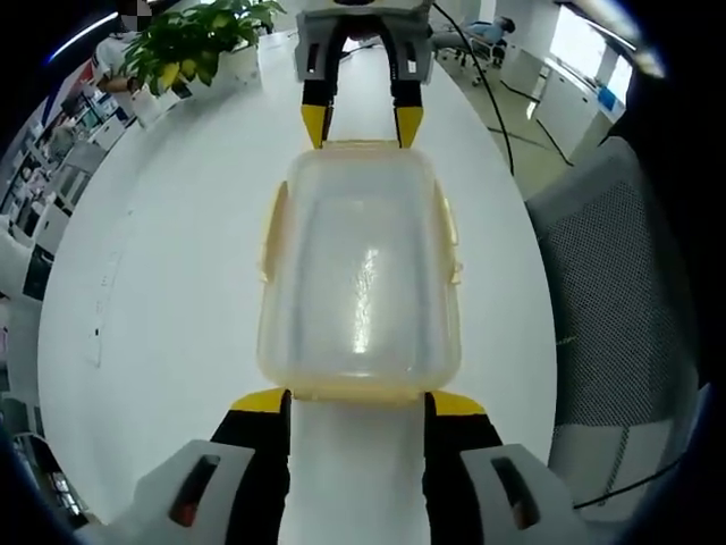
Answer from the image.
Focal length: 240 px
The depth of pixel (457,108) is 13 in.
The z-distance from the camera to pixel (208,164) is 11 in.
Measured point to point, pixel (234,223) and pixel (441,110) are 14 in apart.
Weighing pixel (234,223) against pixel (435,131) for camera distance, the nearer is pixel (234,223).
From the viewpoint of this photo, pixel (288,393) is 4 in away.
Pixel (515,168) lies at roughly 56 in from the camera.
